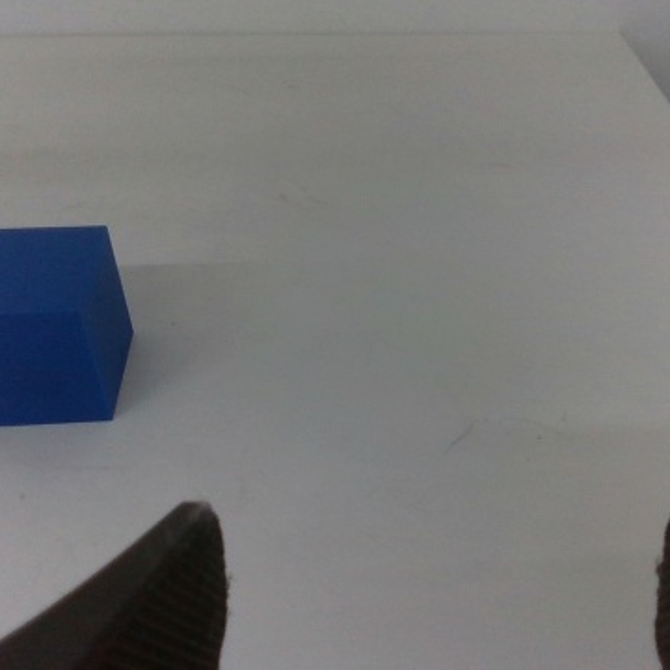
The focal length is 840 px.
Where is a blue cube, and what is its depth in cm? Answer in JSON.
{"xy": [23, 317], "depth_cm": 27.2}
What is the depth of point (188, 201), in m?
0.42
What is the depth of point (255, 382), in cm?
32.2
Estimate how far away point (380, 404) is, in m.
0.32
